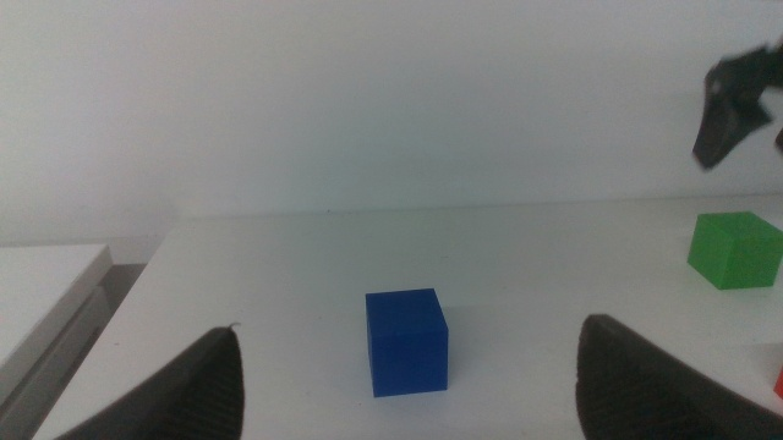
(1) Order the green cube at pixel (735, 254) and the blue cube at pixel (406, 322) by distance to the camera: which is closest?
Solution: The blue cube
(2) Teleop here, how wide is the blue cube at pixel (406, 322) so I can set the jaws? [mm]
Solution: Approx. 51 mm
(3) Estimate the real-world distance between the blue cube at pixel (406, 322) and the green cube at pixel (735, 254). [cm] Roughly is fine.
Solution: Approx. 29 cm
